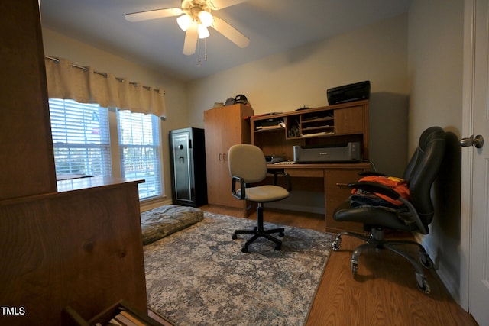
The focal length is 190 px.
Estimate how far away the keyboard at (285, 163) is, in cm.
246.9
